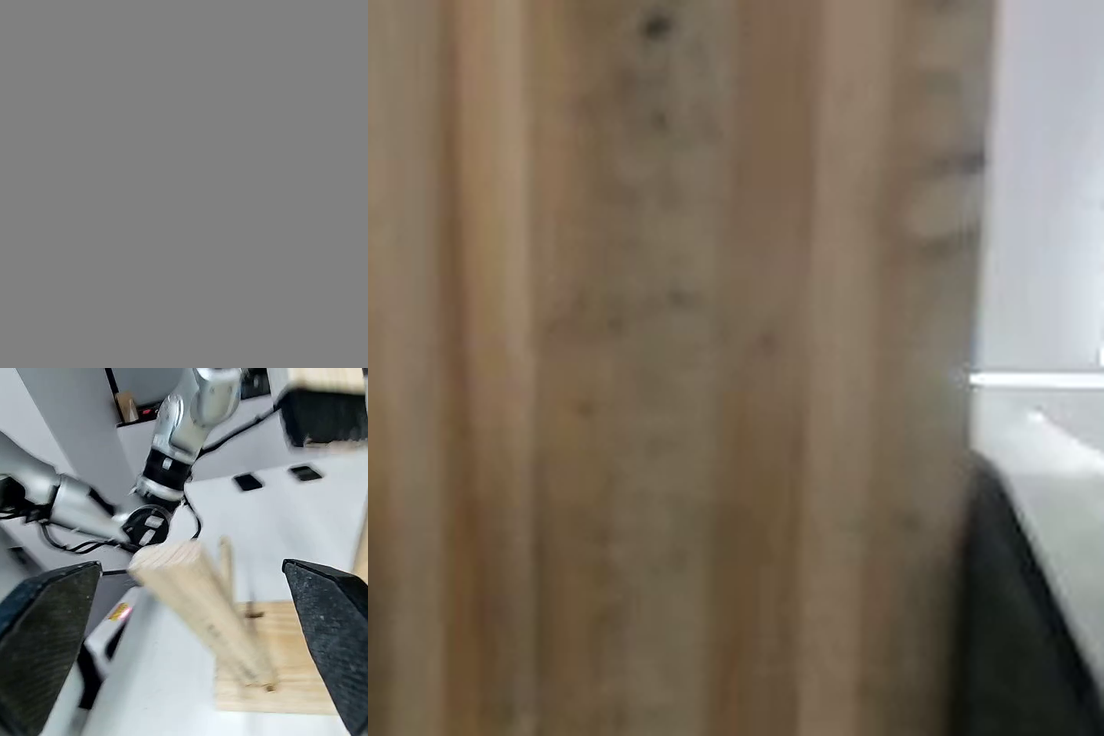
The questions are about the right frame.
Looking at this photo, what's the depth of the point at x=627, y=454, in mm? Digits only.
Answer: 72
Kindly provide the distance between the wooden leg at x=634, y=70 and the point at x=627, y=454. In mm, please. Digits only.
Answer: 25
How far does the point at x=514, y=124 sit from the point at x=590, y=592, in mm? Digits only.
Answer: 32
